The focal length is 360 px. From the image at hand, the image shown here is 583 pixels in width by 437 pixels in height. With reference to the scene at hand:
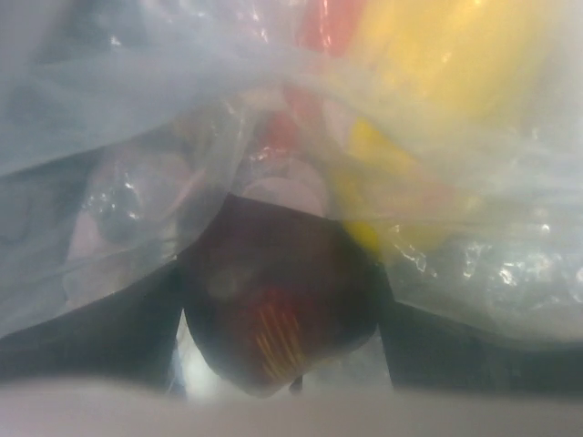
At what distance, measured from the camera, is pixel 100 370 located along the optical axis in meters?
0.078

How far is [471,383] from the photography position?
0.064 meters

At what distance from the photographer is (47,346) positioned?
6.6cm

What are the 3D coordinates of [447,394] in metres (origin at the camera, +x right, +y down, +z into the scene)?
(0.032, 0.036, 0.073)

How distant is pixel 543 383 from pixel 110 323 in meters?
0.087

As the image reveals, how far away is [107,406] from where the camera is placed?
81 millimetres

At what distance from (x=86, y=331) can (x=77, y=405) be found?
15mm

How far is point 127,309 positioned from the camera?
95 mm

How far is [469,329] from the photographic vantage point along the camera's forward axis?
74 millimetres

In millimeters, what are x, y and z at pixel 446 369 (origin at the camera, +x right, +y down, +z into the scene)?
(32, 31, 74)

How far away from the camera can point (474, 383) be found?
0.205 ft

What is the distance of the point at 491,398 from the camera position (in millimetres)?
59

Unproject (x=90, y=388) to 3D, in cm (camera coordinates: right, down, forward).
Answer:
(-4.3, 3.6, 7.5)

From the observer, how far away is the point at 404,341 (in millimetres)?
102
